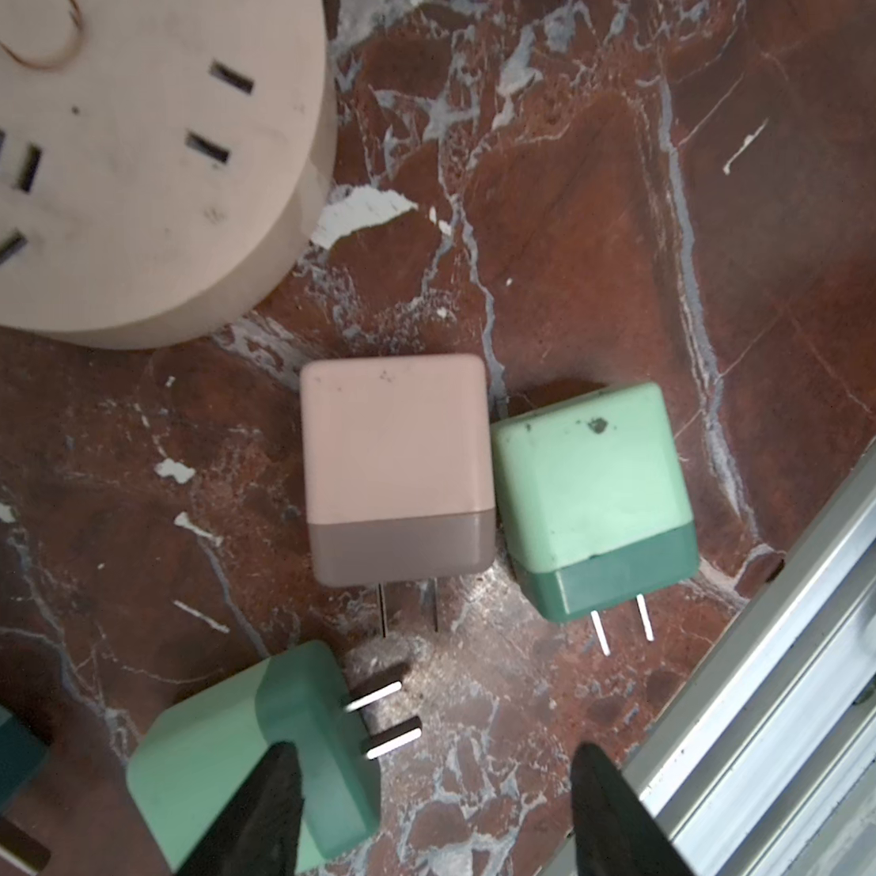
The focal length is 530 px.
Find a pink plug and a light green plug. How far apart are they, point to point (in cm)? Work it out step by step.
Pink plug: at (395, 469), depth ≈ 11.4 cm
Light green plug: at (596, 502), depth ≈ 12.1 cm
Offset across the image ≈ 4.6 cm
Depth offset = 12.1 - 11.4 = 0.7 cm
Straight-line distance = √(offset across the image² + depth offset²) = √(4.6² + 0.7²) = 4.7 cm
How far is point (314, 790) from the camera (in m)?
0.119
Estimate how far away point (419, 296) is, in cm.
13.6
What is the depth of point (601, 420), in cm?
12.0
